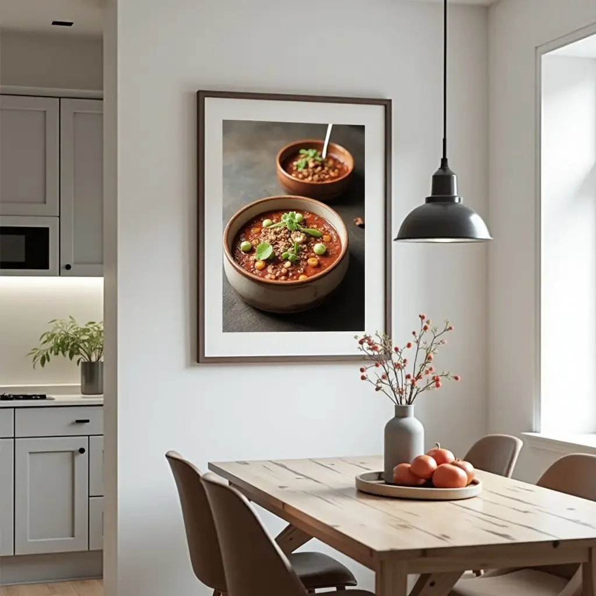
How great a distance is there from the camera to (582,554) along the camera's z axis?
97.2 inches

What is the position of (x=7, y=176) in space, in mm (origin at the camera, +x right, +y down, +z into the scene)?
(-1519, -635, 5375)

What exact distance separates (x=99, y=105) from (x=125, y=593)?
103 inches

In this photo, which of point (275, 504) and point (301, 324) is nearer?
point (275, 504)

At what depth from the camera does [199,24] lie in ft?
14.0

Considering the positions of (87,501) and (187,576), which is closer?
(187,576)

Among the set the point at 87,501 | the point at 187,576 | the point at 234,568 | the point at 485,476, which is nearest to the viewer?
the point at 234,568

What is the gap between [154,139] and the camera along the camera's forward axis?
13.8 ft

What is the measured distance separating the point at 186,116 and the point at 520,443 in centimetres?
188

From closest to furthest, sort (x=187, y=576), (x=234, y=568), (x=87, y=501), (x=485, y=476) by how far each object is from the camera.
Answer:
(x=234, y=568), (x=485, y=476), (x=187, y=576), (x=87, y=501)

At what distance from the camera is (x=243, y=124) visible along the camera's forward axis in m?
4.31

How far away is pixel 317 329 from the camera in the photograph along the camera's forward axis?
172 inches

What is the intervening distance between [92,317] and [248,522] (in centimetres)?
351

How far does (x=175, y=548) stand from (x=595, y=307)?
6.60ft

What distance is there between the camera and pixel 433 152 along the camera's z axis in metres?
4.57

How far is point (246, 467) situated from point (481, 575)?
91 cm

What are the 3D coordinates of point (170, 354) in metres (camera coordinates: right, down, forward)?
(-0.52, 0.23, 4.21)

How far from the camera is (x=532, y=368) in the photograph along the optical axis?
4.30m

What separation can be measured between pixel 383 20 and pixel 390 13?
44mm

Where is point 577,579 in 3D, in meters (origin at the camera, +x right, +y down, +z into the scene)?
(0.75, 0.75, 2.75)

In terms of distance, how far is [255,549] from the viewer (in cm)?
254

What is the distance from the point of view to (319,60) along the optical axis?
14.5 ft

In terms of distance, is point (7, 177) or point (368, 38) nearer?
point (368, 38)
